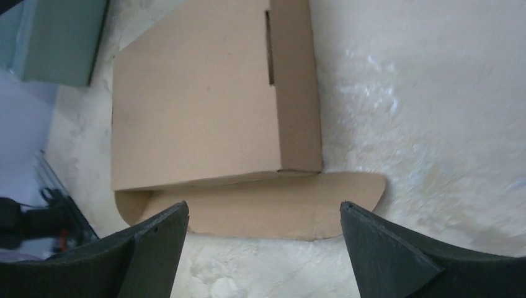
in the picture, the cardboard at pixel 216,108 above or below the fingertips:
above
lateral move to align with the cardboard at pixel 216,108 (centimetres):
4.1 to the left
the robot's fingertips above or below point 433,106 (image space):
below
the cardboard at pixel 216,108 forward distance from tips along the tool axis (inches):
3.9
